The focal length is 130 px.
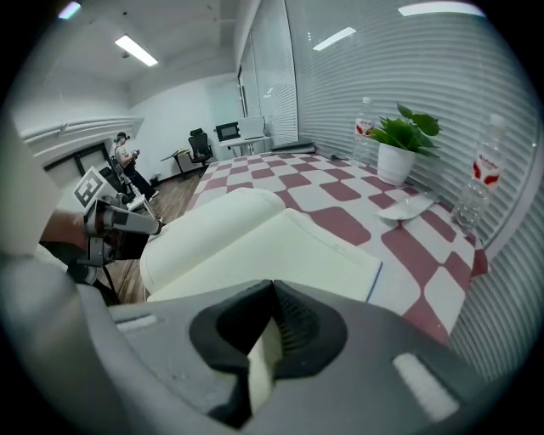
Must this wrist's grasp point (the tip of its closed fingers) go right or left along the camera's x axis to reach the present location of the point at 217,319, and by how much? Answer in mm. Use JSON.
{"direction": "left", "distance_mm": 19}

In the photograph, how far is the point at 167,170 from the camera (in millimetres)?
3030

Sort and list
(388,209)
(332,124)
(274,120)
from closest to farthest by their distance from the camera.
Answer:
1. (388,209)
2. (332,124)
3. (274,120)

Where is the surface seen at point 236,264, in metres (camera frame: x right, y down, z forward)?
(-0.038, 0.050, 0.131)

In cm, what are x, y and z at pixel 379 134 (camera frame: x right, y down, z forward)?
(26.5, -20.6, 23.1)

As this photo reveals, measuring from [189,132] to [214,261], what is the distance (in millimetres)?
4083

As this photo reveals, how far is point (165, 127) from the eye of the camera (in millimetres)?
2391

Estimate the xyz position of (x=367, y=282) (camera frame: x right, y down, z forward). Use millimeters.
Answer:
(91, 62, 99)

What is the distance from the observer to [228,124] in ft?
5.146

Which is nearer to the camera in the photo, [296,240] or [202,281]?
[202,281]

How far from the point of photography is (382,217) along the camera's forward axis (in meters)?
0.174

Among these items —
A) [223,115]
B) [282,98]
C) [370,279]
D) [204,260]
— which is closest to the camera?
[370,279]

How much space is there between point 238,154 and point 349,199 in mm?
2613

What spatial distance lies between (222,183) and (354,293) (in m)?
0.368

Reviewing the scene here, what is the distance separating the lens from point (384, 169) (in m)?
0.262

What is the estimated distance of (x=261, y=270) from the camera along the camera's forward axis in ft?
0.400

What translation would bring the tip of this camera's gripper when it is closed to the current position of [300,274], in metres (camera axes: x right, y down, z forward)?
(0.033, 0.001, 0.008)

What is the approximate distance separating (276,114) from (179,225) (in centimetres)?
134.0

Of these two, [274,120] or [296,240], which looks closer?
[296,240]

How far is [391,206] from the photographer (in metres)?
0.193

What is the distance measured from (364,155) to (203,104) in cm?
399.6

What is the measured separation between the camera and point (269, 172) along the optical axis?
1.212ft

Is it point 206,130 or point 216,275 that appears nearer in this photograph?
point 216,275

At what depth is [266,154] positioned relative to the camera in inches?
24.00

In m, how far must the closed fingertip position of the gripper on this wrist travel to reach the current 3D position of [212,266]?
0.066

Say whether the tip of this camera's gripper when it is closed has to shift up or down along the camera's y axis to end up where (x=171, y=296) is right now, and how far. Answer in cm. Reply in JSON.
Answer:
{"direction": "down", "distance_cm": 3.4}
